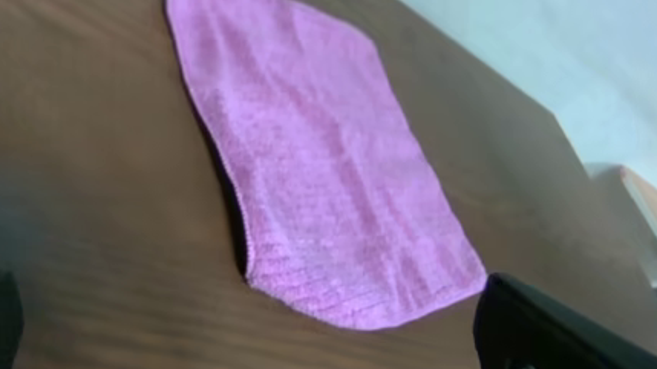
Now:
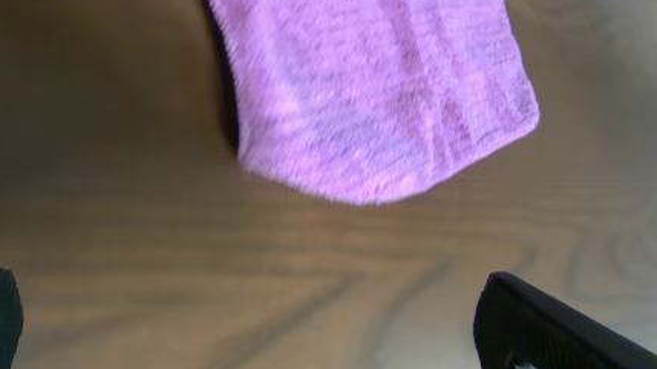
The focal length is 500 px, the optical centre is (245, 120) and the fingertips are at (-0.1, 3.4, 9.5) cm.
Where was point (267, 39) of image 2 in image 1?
[263, 194]
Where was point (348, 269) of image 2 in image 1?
out of view
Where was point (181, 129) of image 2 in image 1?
[205, 251]
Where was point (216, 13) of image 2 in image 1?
[228, 173]
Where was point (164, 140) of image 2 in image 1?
[194, 257]
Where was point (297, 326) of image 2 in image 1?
out of view
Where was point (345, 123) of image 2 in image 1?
[323, 261]
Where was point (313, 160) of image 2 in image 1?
[301, 279]
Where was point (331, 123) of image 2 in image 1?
[313, 258]
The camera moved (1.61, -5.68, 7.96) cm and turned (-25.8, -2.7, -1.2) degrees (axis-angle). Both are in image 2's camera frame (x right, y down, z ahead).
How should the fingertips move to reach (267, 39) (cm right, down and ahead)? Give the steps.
Match in image 1: (263, 194)
Lens distortion: small
Without the rotation = (263, 194) rotated by (25.8, 2.7, 1.2) degrees = (289, -36)
Disparity in y = -36 − 39 = -75 px
Pixels from centre = -36 − 120 = -156 px
Depth = (focal length × move down − pixels from centre × move ahead) / disparity = (500 × (-5.68) − (-156) × 7.96) / (-75) = (-2840 − (-1241.76)) / (-75) = -1598.24 / (-75) = 21.3 cm
Right of the camera = (x − centre x) × depth / focal length = (267 − 245) × 21.3 / 500 = 0.9 cm
Down from the camera = (y − centre y) × depth / focal length = (39 − 120) × 21.3 / 500 = -3.5 cm
From the fingertips = (right, down, depth) − fingertips = (0.9, -3.5, 21.3) − (-0.1, 3.4, 9.5) = (1.0, -6.9, 11.8) cm
Between the fingers? no
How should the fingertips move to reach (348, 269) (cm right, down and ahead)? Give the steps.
Match in image 1: out of view, so can't triangulate
Depth ≈ 24.0 cm
Right of the camera = (x − centre x) × depth / focal length = (348 − 245) × 24.0 / 500 = 4.9 cm
Down from the camera = (y − centre y) × depth / focal length = (269 − 120) × 24.0 / 500 = 7.2 cm
From the fingertips = (right, down, depth) − fingertips = (4.9, 7.2, 24.0) − (-0.1, 3.4, 9.5) = (5.0, 3.8, 14.5) cm
Between the fingers? no
